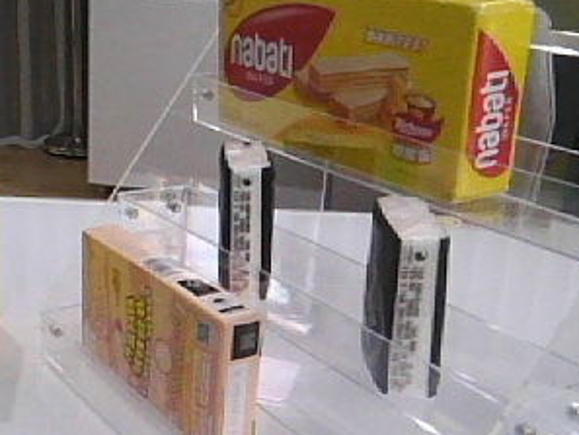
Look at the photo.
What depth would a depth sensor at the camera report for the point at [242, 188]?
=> The camera is 49.1 cm from the point at [242, 188].
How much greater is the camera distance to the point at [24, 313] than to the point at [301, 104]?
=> Just about 11.4 cm.
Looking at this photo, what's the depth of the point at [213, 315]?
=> It's about 46.1 cm away.
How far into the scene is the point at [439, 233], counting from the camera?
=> 40.6 cm from the camera.
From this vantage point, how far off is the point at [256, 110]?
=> Looks like 56.7 cm.
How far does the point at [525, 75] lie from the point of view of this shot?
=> Looks like 47.9 cm.
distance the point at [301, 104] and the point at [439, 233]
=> 15.5 cm
